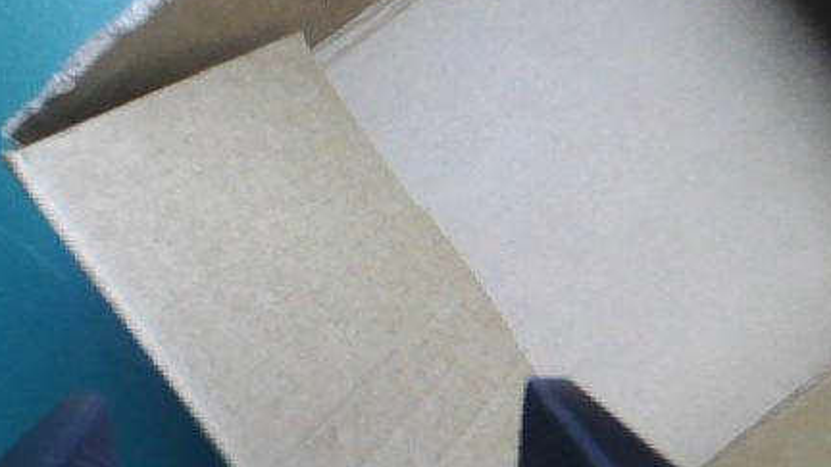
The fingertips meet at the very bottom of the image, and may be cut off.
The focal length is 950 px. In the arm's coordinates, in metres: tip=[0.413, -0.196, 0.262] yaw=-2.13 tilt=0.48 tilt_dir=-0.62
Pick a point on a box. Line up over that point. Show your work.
Box: at (518, 95)
Where the gripper would land: (300, 375)
Error right in the image ≈ 0.069 m
Error up in the image ≈ 0.083 m
Image right, in the arm's axes = (cos(yaw), sin(yaw)) = (cos(-2.13), sin(-2.13)) = (-0.531, -0.848)
Image up, in the arm's axes = (-sin(yaw), cos(yaw)) = (0.848, -0.531)
Move = error right * image right + error up * image up = 0.069 * (-0.531, -0.848) + 0.083 * (0.848, -0.531) = (0.034, -0.103) m
Goal = tip + move = (0.413, -0.196) + (0.034, -0.103) = (0.447, -0.299) m
Length of the move = sqrt(0.034^2 + (-0.103)^2) = 0.108 m
Lined up to begin with (within 0.02 m)? 0.108 >= 0.02, so no
